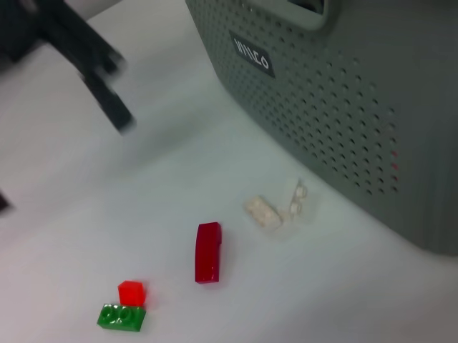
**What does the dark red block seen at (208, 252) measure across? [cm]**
About 1.8 cm.

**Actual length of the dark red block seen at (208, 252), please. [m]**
About 0.046 m.

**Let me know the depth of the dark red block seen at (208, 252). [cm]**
About 31.5 cm.

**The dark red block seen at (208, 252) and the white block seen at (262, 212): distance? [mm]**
About 52 mm.

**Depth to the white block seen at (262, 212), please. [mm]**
About 333 mm.

